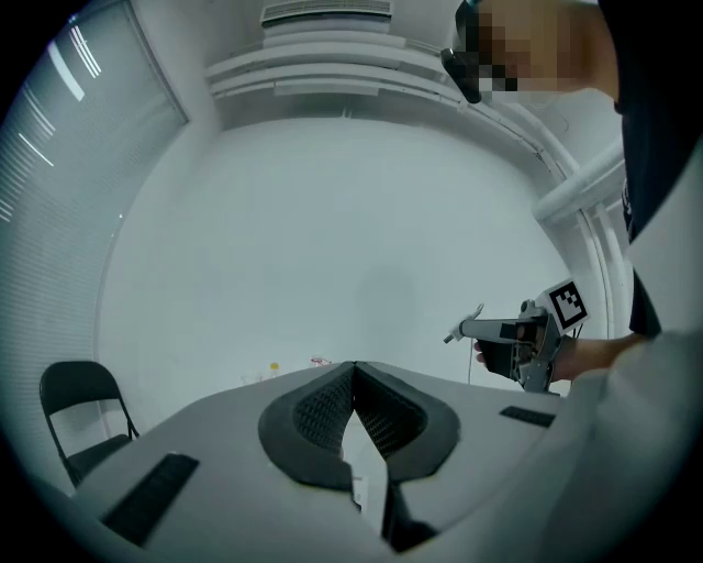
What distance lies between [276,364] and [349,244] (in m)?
0.575

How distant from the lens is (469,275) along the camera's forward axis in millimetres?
716

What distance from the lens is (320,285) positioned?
0.659m

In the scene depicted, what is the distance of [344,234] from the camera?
0.726 metres

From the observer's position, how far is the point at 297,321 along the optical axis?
616 millimetres

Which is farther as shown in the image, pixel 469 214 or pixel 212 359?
pixel 469 214

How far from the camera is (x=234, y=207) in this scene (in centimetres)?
74.1

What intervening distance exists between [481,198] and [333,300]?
1.162 m

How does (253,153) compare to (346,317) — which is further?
(253,153)

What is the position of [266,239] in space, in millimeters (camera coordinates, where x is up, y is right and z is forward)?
(192, -395, 700)

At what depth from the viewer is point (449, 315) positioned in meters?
0.656

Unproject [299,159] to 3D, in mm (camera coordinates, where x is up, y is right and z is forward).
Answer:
(736, -323, 853)

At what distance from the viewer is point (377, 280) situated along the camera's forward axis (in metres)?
0.677

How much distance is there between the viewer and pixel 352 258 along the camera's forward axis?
697 millimetres

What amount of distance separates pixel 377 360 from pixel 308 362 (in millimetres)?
262

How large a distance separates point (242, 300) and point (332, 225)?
51.3 centimetres

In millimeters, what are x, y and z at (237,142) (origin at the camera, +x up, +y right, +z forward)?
(1082, -894, 910)

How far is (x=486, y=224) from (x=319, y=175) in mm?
1026

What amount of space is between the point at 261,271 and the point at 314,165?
68.1 centimetres

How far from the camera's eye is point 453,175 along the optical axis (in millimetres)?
912

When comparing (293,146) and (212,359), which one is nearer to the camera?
(212,359)
